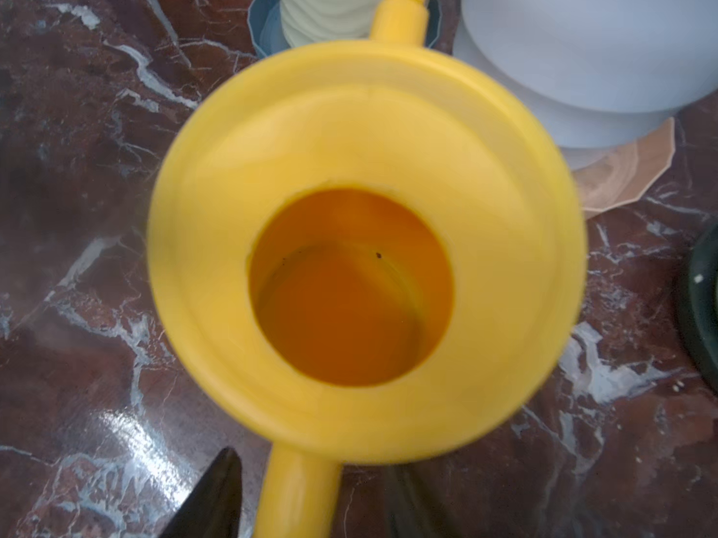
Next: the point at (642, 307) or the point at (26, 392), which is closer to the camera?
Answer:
the point at (26, 392)
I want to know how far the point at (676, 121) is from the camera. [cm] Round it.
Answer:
26 cm
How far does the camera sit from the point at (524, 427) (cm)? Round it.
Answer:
18 cm
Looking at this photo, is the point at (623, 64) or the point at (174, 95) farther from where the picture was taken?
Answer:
the point at (174, 95)
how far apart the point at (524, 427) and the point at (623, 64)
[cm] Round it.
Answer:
15 cm
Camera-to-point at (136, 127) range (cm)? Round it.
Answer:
21 cm
